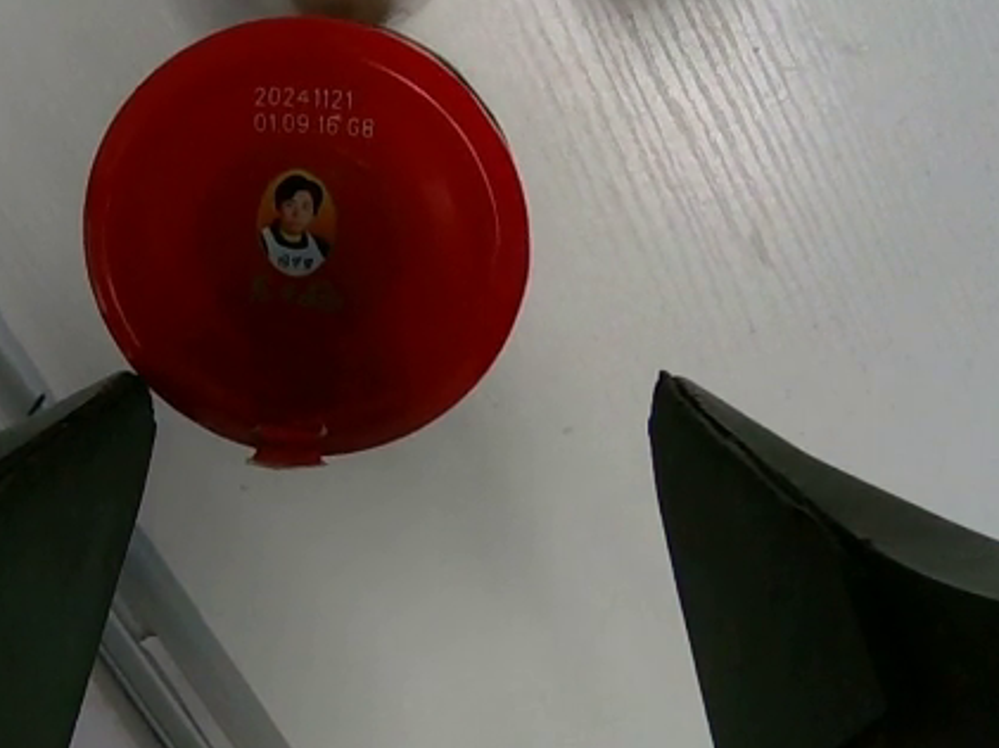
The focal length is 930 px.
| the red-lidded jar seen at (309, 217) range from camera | 140 millimeters |
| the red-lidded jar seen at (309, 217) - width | 67 millimeters |
